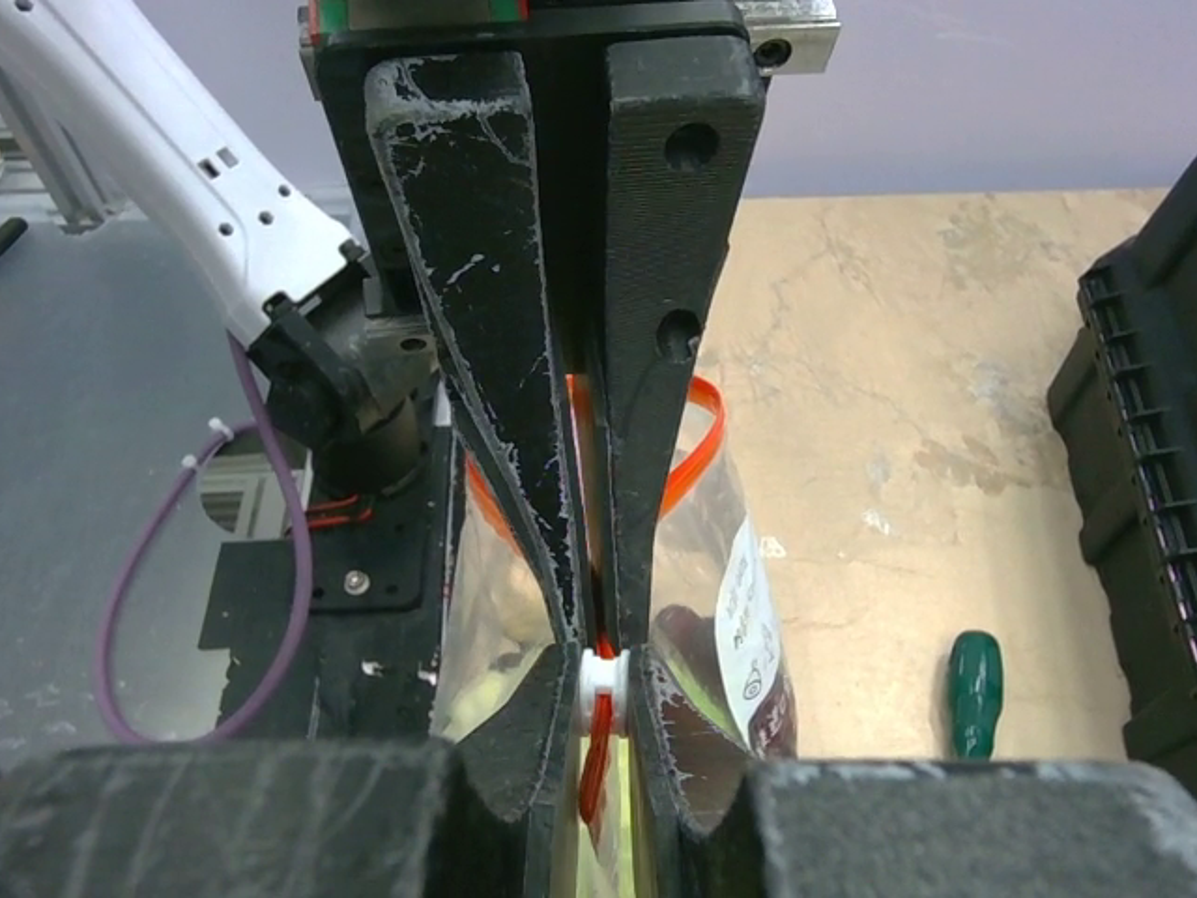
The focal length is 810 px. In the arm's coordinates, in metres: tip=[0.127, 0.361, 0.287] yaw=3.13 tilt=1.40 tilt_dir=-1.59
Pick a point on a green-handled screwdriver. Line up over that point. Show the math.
Green-handled screwdriver: at (975, 691)
Spot straight below the gripper: (605, 660)
Gap right in the picture ≈ 0.191 m
Gap up in the picture ≈ 0.095 m (measured parallel to the ground, though from here the point appears below the landing spot)
Picture right, in the arm's axes = (cos(yaw), sin(yaw)) = (cos(3.13), sin(3.13)) = (-1.000, 0.012)
Picture up, in the arm's axes = (-sin(yaw), cos(yaw)) = (-0.012, -1.000)
Move = gap right * picture right + gap up * picture up = 0.191 * (-1.000, 0.012) + 0.095 * (-0.012, -1.000) = (-0.192, -0.093) m
Target = tip + move = (0.127, 0.361) + (-0.192, -0.093) = (-0.065, 0.268) m
Distance to move = sqrt((-0.192)^2 + (-0.093)^2) = 0.213 m
Lined up already (within 0.02 m)? 0.213 >= 0.02, so no
